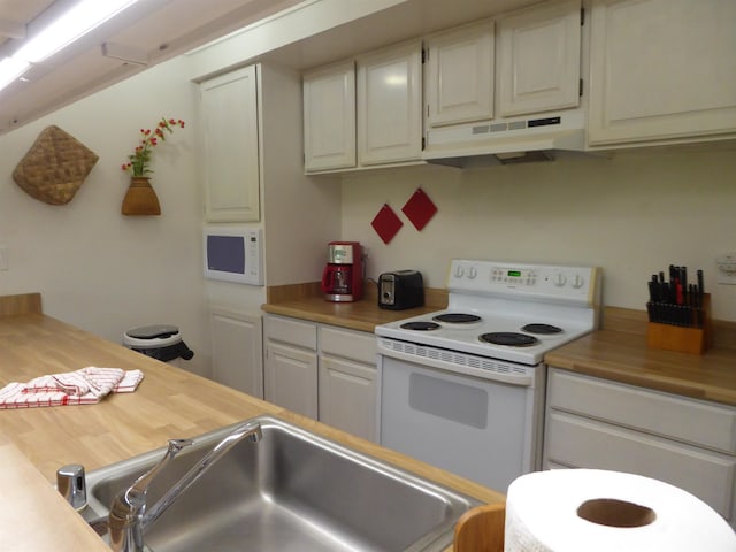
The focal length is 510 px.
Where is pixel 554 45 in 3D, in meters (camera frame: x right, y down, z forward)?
(0.73, -0.90, 2.00)

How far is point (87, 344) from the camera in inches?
76.7

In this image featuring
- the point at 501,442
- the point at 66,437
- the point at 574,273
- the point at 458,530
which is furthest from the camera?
the point at 574,273

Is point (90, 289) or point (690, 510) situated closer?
point (690, 510)

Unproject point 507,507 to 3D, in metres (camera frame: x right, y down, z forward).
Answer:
(0.14, 0.23, 0.50)

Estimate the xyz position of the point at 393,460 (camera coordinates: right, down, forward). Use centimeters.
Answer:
(5, 37, 102)

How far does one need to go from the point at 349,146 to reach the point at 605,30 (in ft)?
4.34

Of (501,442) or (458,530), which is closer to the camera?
(458,530)

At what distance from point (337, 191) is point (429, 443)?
5.73ft

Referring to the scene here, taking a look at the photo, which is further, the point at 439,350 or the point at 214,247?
the point at 214,247

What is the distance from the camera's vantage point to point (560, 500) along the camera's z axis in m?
0.48

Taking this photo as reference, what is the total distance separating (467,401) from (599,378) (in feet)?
1.60

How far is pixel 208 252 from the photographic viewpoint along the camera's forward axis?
322 centimetres

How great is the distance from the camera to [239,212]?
2971mm

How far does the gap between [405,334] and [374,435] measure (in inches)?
22.9

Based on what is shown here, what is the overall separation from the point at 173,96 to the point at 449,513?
2908 millimetres

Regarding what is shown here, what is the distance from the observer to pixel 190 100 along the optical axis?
3.11 m

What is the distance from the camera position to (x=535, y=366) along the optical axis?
1767 millimetres

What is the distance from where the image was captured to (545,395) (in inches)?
71.4

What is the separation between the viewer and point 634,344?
1.96 m

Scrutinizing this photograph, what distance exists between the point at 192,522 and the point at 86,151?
7.19 feet

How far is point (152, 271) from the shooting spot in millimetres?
3025

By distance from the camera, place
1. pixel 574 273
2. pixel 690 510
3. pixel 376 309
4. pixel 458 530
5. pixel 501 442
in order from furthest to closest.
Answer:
pixel 376 309, pixel 574 273, pixel 501 442, pixel 458 530, pixel 690 510
